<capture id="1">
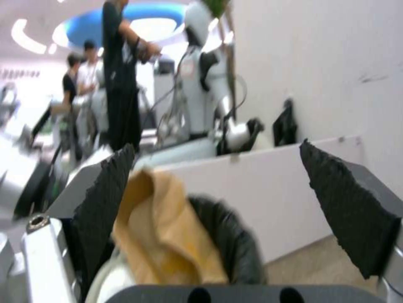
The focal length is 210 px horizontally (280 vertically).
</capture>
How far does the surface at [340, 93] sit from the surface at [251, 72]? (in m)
approximately 0.85 m
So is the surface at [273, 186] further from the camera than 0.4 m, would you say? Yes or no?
yes
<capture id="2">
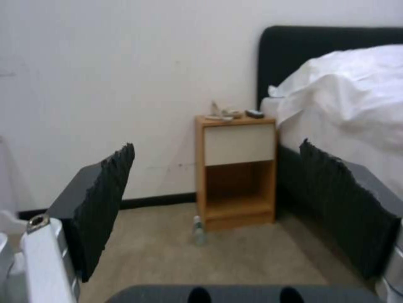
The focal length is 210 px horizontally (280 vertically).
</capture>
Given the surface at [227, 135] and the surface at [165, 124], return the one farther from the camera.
the surface at [165, 124]
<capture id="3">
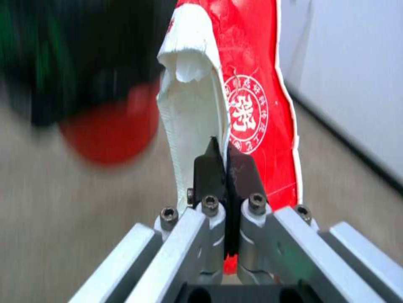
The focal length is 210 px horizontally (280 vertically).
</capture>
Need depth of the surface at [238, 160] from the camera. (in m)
approximately 0.12 m
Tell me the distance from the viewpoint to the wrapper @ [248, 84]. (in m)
approximately 0.16 m
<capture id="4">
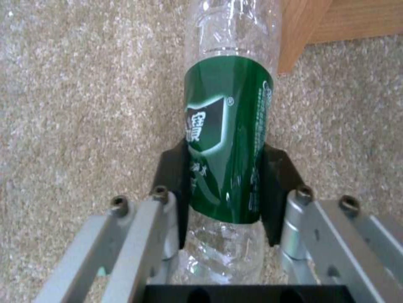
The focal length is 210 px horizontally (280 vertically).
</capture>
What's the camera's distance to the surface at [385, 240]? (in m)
approximately 0.07 m
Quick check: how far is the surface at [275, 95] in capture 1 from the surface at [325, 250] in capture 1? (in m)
approximately 0.99 m
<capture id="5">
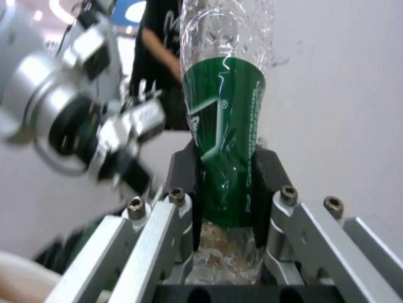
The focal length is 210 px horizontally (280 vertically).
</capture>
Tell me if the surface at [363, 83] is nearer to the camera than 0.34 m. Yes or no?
no
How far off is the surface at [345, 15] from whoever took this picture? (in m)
approximately 0.57 m
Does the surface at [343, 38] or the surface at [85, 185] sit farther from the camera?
the surface at [85, 185]
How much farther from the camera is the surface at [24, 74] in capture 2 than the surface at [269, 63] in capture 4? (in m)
1.01 m
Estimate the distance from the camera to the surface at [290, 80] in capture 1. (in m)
approximately 1.59 m
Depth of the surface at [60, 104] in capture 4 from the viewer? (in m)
approximately 0.17 m
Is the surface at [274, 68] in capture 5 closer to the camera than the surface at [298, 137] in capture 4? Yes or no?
no
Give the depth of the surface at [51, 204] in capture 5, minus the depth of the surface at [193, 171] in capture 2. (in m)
-0.62 m
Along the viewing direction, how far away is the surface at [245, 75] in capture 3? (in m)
approximately 0.16 m
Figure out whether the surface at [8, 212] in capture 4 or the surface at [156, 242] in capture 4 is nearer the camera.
the surface at [156, 242] in capture 4
